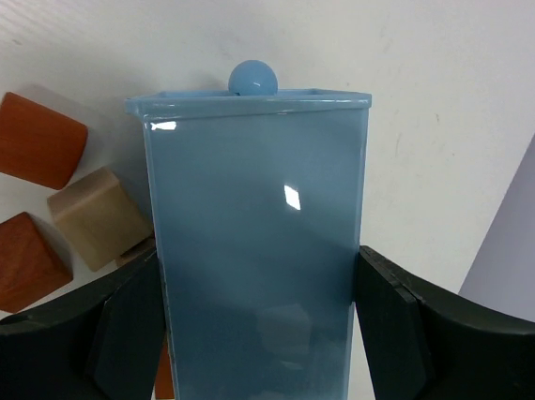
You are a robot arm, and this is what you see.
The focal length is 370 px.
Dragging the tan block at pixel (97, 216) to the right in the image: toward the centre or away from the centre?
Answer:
Toward the centre
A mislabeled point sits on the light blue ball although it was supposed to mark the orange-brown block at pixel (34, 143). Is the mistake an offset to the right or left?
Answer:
Right
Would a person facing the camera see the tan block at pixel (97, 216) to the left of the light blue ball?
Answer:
No
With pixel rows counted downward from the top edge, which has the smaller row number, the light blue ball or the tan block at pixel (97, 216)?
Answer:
The light blue ball
